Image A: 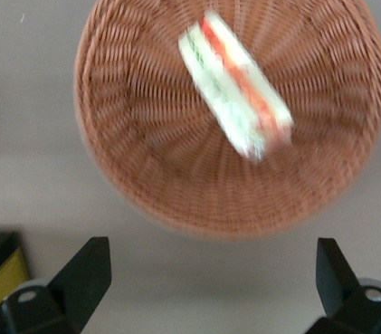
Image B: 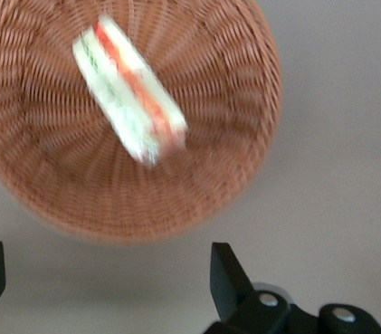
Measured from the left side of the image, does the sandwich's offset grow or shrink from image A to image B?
Shrink
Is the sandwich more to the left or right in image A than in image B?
Right
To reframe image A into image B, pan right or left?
Right
